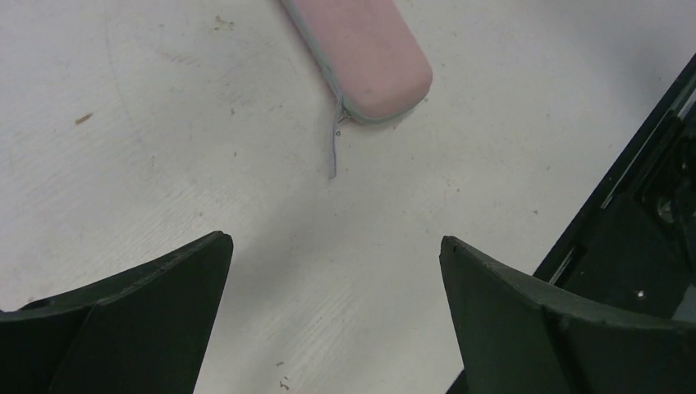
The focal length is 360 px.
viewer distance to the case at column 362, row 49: 26.1 centimeters
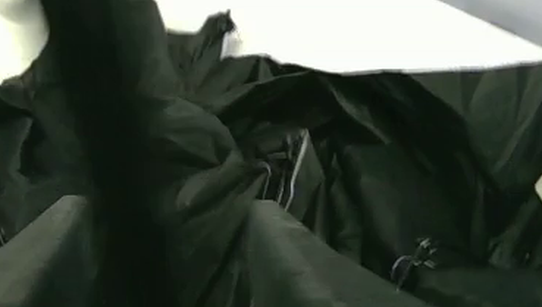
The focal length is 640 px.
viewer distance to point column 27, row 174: 40.8 centimeters
